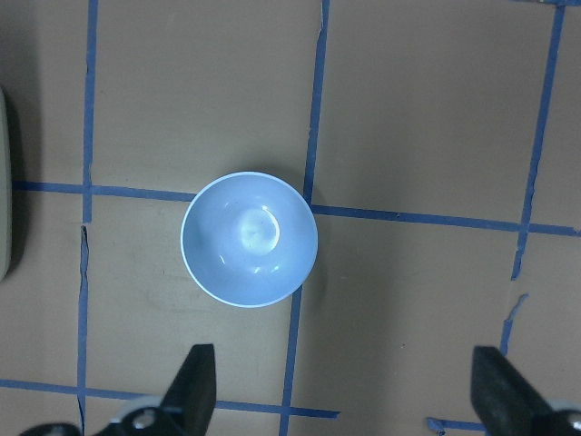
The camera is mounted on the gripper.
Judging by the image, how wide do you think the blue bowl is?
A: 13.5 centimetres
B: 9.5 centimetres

A: 13.5 centimetres

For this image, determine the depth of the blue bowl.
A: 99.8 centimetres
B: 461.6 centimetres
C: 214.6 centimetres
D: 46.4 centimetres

D: 46.4 centimetres

